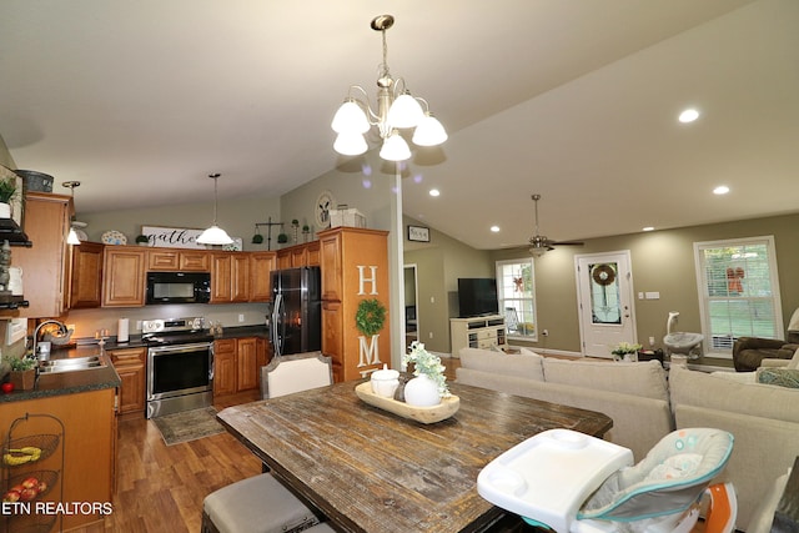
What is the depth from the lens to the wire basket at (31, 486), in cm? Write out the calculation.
Edges: (4, 493), (59, 481)
Real size across the line of sight ≈ 31.2 cm
Size in pixels = √((59 - 4)² + (493 - 481)²) = 56 px
Focal length ≈ 370 px
Depth = focal length · real size / size in pixels = 370 · 31.2 / 56 = 206.1 cm
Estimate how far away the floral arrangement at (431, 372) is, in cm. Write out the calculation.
Edges: (405, 356), (449, 393)
Real size across the line of sight ≈ 26.5 cm
Size in pixels = √((449 - 405)² + (393 - 356)²) = 57 px
Depth = focal length · real size / size in pixels = 370 · 26.5 / 57 = 172.0 cm
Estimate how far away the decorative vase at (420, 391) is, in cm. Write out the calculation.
Edges: (403, 396), (441, 396)
Real size across the line of sight ≈ 16.7 cm
Size in pixels = 441 - 403 = 38 px
Depth = focal length · real size / size in pixels = 370 · 16.7 / 38 = 162.6 cm
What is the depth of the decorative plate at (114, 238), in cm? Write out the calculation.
Edges: (100, 237), (127, 238)
Real size across the line of sight ≈ 32.5 cm
Size in pixels = √((127 - 100)² + (238 - 237)²) = 27 px
Depth = focal length · real size / size in pixels = 370 · 32.5 / 27 = 445.4 cm
